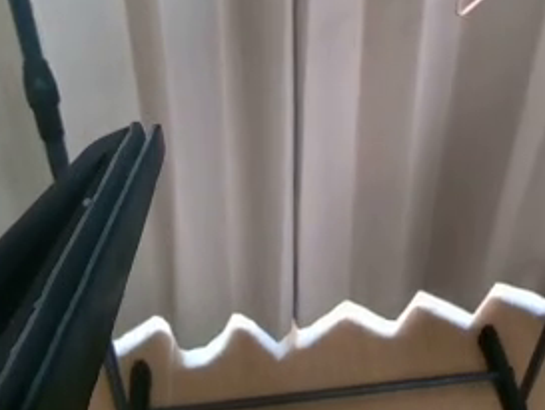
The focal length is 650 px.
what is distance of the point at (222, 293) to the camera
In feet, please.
Approx. 4.6 ft.

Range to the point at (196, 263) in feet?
Approx. 4.3 ft.

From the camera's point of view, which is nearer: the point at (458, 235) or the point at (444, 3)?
The point at (444, 3).

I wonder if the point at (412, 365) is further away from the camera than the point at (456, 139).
Yes.

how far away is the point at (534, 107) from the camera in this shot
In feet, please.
Approx. 3.8 ft.

